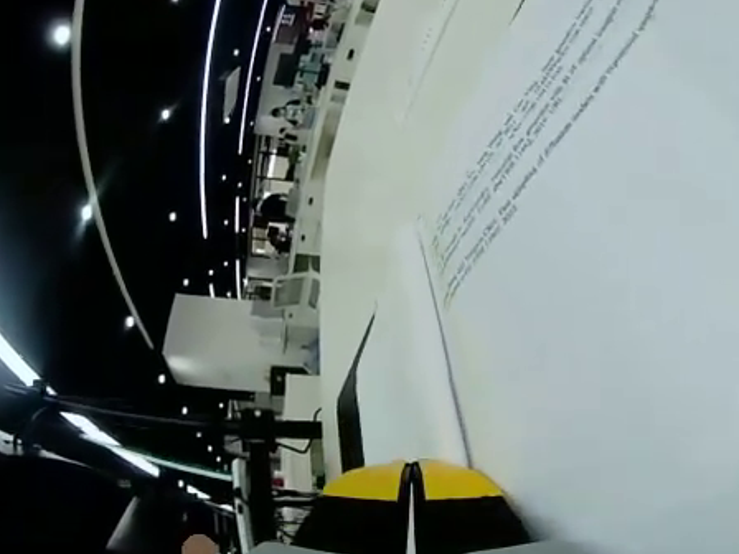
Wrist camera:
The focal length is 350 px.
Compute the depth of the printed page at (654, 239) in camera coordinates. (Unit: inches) 2.0 inches
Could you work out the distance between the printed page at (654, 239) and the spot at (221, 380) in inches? 187.8 inches
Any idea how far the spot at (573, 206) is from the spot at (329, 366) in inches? 18.3 inches
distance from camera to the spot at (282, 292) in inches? 127.1 inches
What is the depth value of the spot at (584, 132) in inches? 2.9 inches
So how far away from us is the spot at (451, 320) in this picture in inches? 5.3 inches
